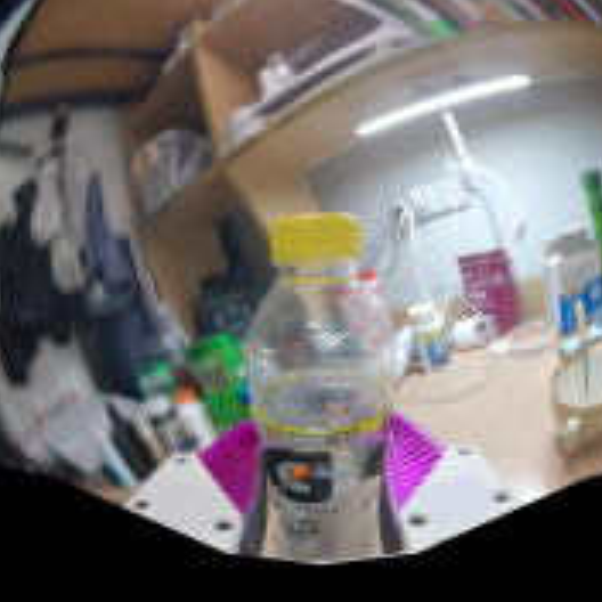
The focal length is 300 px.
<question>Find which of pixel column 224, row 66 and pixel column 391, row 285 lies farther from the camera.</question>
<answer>pixel column 391, row 285</answer>
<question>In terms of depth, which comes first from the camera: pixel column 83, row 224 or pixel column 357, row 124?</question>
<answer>pixel column 357, row 124</answer>
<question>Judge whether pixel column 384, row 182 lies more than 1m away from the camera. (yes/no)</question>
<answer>no</answer>
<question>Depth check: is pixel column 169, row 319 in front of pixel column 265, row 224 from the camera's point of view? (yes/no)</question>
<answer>no</answer>
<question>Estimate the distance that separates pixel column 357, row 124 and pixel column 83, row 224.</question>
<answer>around 0.645m</answer>
